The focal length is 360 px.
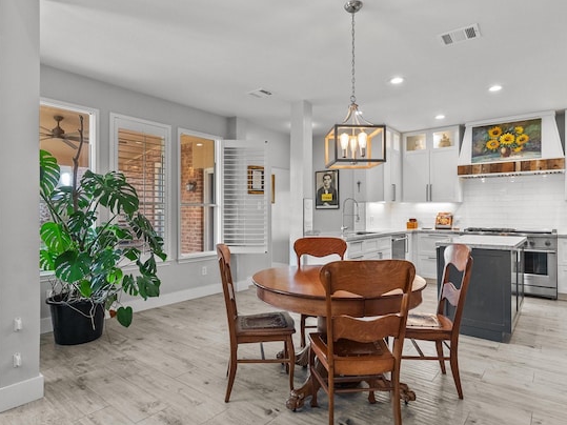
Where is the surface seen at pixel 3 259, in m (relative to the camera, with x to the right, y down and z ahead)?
(-1.70, 0.28, 2.19)

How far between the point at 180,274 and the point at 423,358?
3462 millimetres

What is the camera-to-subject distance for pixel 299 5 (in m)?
2.66

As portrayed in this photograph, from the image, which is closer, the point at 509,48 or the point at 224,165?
the point at 509,48

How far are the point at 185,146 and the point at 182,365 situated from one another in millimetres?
3198

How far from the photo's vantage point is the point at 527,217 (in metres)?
5.79

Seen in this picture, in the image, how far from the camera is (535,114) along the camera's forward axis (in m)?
5.40

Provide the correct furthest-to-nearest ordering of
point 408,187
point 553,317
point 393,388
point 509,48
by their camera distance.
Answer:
1. point 408,187
2. point 553,317
3. point 509,48
4. point 393,388

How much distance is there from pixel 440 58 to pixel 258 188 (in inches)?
115

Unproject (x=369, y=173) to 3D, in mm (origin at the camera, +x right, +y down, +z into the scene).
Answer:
(1467, -671, 6207)

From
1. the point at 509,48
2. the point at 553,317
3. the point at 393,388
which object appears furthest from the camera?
the point at 553,317

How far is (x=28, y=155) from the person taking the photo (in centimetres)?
231

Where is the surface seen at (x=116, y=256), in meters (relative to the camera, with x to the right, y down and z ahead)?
(-1.47, 0.38, 3.18)

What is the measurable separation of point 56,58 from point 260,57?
1.98 meters

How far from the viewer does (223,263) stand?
2.33 meters

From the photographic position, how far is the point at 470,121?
5.94 meters

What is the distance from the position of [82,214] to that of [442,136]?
223 inches

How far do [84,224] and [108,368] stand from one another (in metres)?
1.25

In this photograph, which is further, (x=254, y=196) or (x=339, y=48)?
(x=254, y=196)

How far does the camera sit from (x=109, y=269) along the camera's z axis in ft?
10.4

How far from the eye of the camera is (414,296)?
2.08 m

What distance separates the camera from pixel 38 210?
237 centimetres
